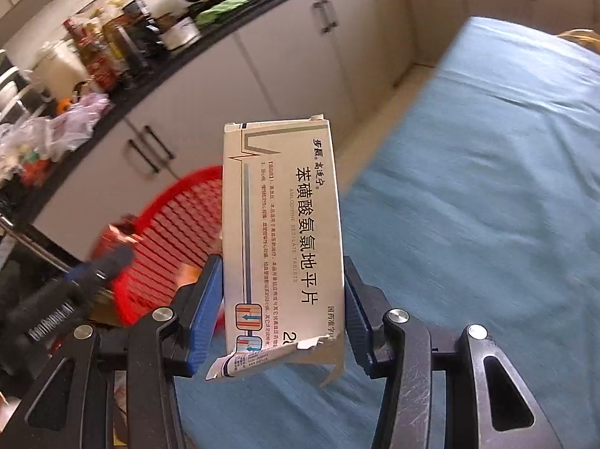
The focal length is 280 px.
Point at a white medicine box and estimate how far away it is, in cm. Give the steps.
Location: (283, 234)
Opposite edges: (222, 248), (342, 248)
Apparent size = 342 - 222 = 120 px
Physical size: about 4.9 cm
Depth = focal length * physical size / apparent size = 280 * 4.9 / 120 = 11.4 cm
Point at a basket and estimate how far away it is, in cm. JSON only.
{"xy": [174, 234], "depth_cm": 35.1}
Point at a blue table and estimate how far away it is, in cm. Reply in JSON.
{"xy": [487, 194], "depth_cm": 17.0}
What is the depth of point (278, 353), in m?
0.087
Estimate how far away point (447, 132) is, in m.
0.221
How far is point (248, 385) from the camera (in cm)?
15.3
